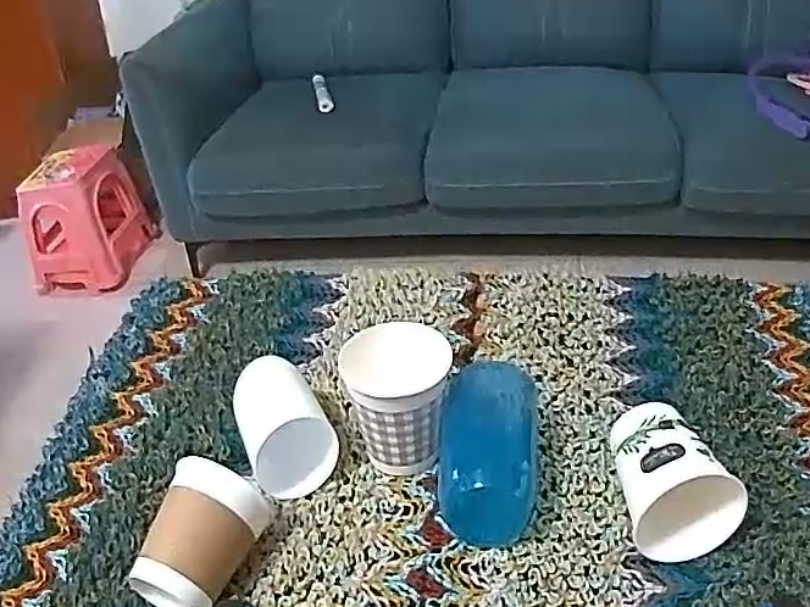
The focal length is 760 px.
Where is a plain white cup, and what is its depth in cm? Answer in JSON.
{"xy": [279, 418], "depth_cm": 45.4}
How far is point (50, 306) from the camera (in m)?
1.82
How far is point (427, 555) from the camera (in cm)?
45.3
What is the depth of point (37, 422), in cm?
148.9
